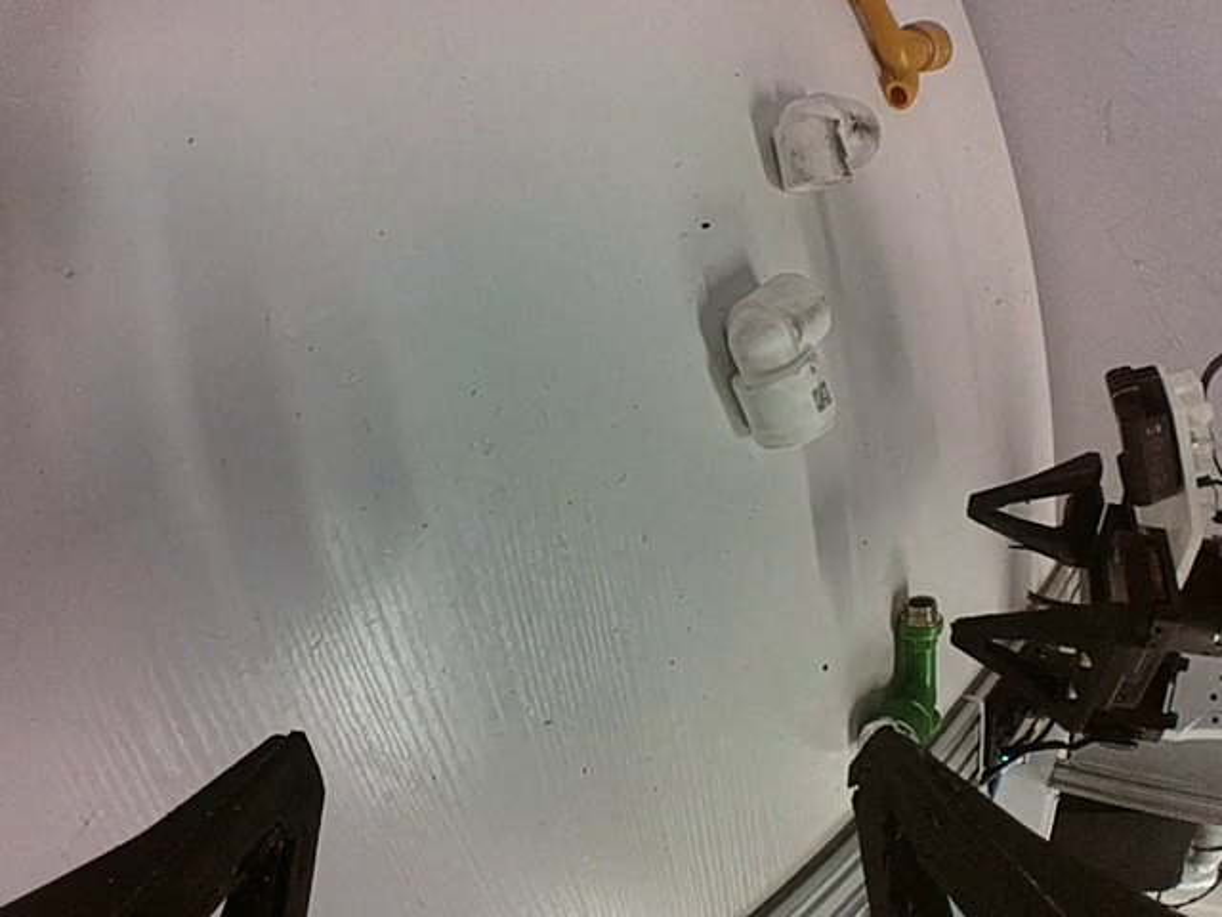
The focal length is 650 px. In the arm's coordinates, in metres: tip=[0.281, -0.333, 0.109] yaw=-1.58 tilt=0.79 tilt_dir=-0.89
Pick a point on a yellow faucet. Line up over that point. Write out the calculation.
Yellow faucet: pixel (909, 48)
Where the gripper would land: (374, 630)
Error right in the image ≈ 0.308 m
Error up in the image ≈ 0.320 m
Image right, in the arm's axes = (cos(yaw), sin(yaw)) = (cos(-1.58), sin(-1.58)) = (-0.009, -1.000)
Image up, in the arm's axes = (-sin(yaw), cos(yaw)) = (1.000, -0.009)
Move = error right · image right + error up · image up = 0.308 · (-0.009, -1.000) + 0.320 · (1.000, -0.009) = (0.317, -0.311) m
Target = tip + move = (0.281, -0.333) + (0.317, -0.311) = (0.598, -0.644) m
Distance to move = √(0.317² + (-0.311)²) = 0.444 m
Lined up before moving (within 0.02 m)? 0.444 ≥ 0.02, so no
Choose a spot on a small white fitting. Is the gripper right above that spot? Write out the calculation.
Small white fitting: pixel (825, 138)
Where the gripper would land: (374, 630)
Error right in the image ≈ 0.176 m
Error up in the image ≈ 0.194 m
Image right, in the arm's axes = (cos(yaw), sin(yaw)) = (cos(-1.58), sin(-1.58)) = (-0.009, -1.000)
Image up, in the arm's axes = (-sin(yaw), cos(yaw)) = (1.000, -0.009)
Move = error right · image right + error up · image up = 0.176 · (-0.009, -1.000) + 0.194 · (1.000, -0.009) = (0.192, -0.178) m
Target = tip + move = (0.281, -0.333) + (0.192, -0.178) = (0.473, -0.511) m
Distance to move = √(0.192² + (-0.178)²) = 0.262 m
Lined up (within 0.02 m)? 0.262 ≥ 0.02, so no
